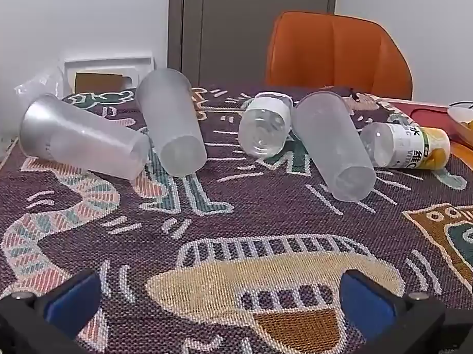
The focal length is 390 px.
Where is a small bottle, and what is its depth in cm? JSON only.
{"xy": [267, 118], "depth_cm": 48.5}
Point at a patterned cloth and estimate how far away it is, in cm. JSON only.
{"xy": [221, 265], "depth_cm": 32.7}
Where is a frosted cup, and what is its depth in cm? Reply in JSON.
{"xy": [321, 121], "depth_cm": 46.6}
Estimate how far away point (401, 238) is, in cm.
37.1
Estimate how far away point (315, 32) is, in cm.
101.6
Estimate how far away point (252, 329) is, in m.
0.269
